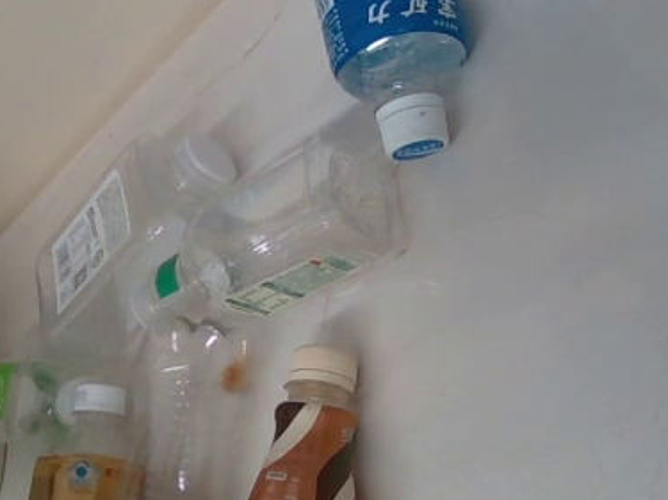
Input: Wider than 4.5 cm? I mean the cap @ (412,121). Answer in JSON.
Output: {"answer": false}
